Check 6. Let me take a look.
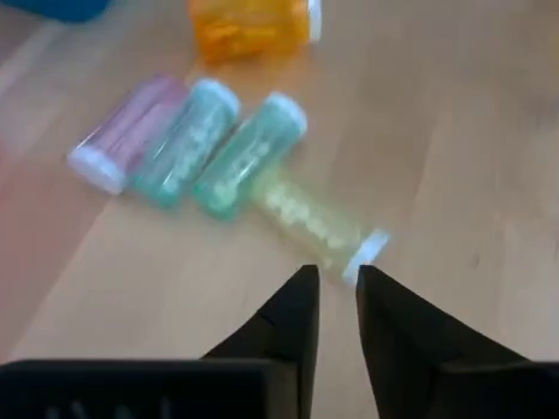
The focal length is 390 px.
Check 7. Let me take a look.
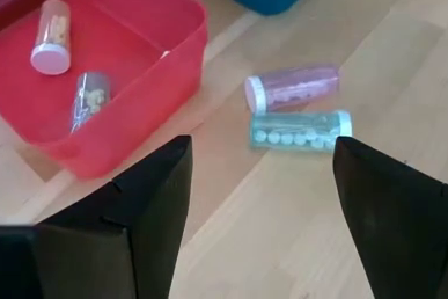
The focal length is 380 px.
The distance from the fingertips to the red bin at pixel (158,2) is 19 cm.
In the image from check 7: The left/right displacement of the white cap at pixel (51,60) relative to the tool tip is 14 cm left.
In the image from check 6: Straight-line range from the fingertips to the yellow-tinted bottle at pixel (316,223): 9 cm.
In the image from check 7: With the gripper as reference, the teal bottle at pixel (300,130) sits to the right.
